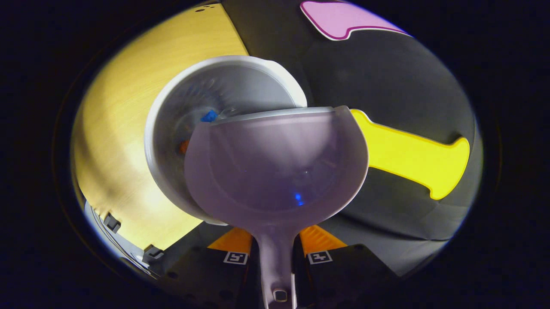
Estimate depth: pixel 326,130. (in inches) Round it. 6 inches.
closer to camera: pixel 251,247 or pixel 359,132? Pixel 251,247.
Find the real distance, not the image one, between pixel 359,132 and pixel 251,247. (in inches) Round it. 6 inches.
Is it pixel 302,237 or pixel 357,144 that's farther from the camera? Pixel 357,144.
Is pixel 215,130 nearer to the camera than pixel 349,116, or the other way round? Pixel 349,116.
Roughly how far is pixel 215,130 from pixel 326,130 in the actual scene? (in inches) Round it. 6 inches.
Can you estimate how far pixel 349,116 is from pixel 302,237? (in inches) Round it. 6 inches.
